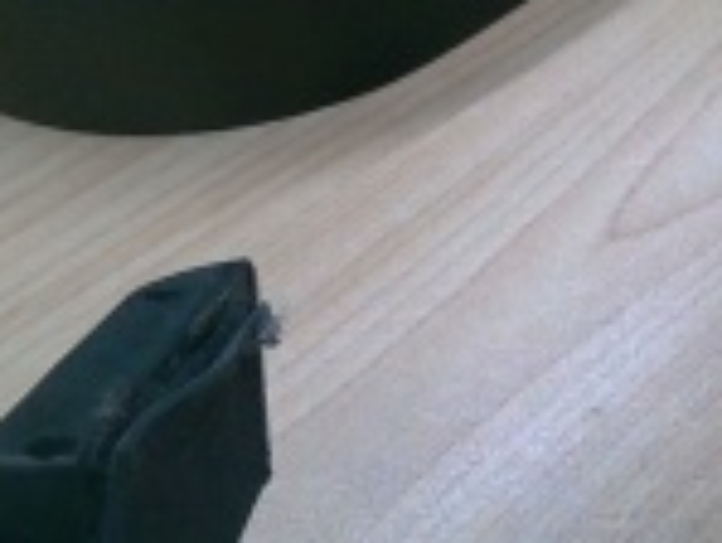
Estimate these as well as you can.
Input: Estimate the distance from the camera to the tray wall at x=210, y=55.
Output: 18.3 centimeters
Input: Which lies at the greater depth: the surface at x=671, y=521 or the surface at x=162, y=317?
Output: the surface at x=671, y=521
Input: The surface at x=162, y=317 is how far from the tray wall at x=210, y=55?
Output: 10.2 centimeters
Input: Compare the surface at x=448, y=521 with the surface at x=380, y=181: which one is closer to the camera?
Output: the surface at x=448, y=521
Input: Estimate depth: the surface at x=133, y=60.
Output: 18.4 centimeters
